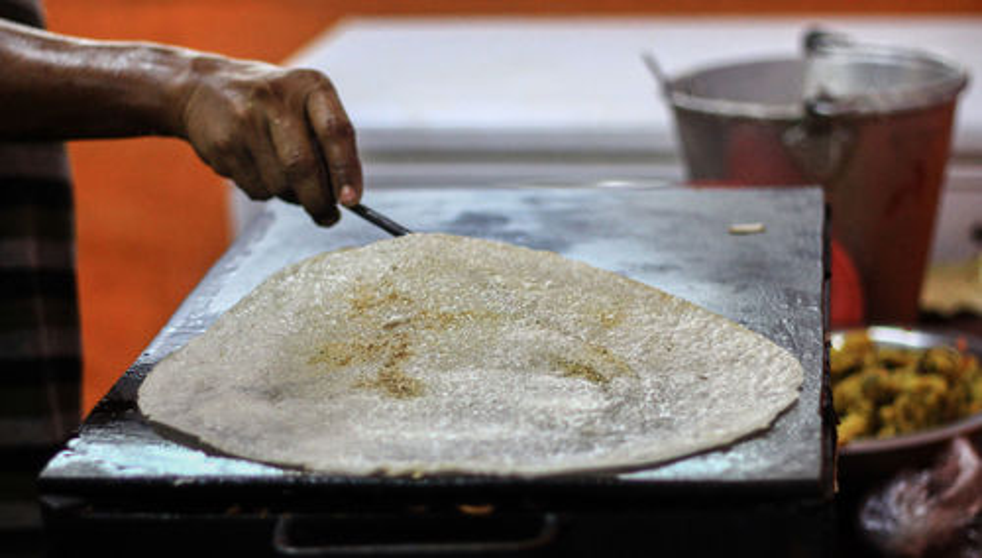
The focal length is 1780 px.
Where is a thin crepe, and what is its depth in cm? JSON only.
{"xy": [464, 364], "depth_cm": 105.6}
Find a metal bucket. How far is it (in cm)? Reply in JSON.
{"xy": [835, 146], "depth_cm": 170.1}
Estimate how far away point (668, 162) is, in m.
2.214
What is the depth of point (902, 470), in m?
1.446
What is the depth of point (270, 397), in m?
1.035
